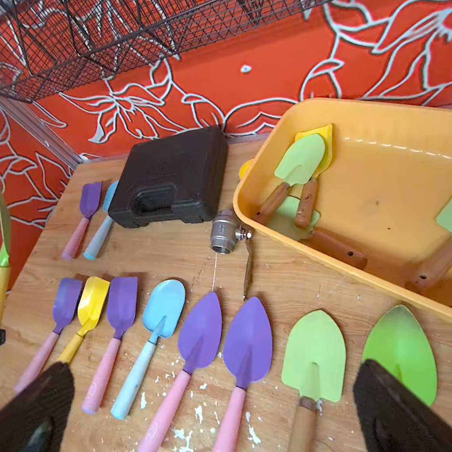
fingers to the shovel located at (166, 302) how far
Distance from the claw tips to the shovel located at (166, 302) is estimated at 434 millimetres.
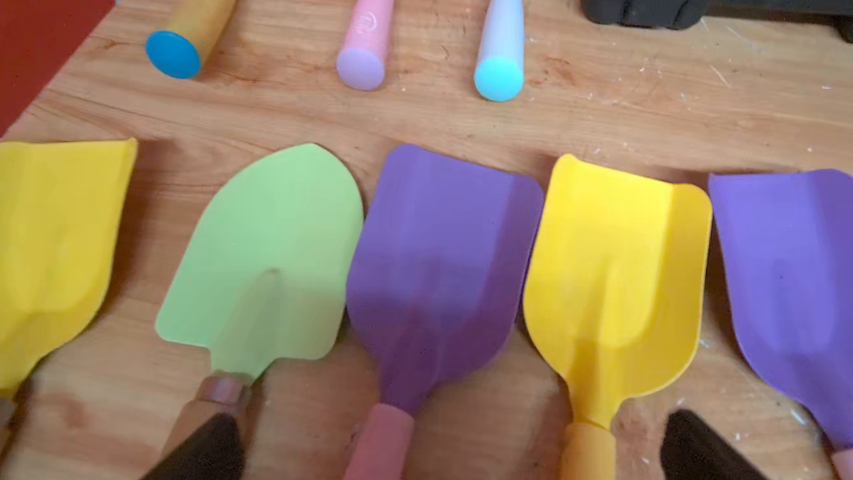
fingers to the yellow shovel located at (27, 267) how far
Distance from the claw tips to the yellow shovel located at (27, 267) is estimated at 204 millimetres.
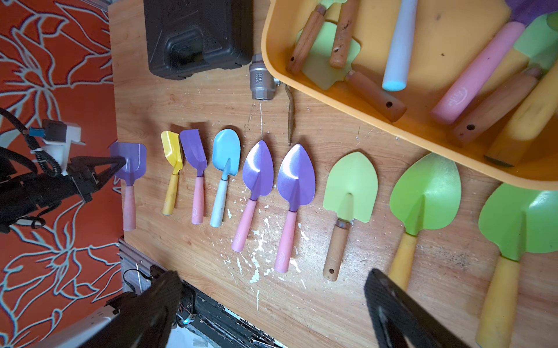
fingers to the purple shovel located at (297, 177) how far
Distance from the claw tips to the purple shovel located at (297, 177) is estimated at 251 millimetres.
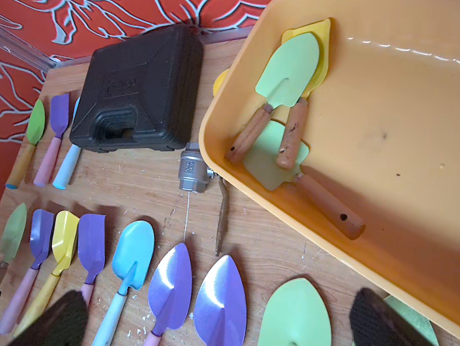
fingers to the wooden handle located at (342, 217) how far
Distance from the claw tips to the wooden handle located at (342, 217) is estimated at 225 millimetres.
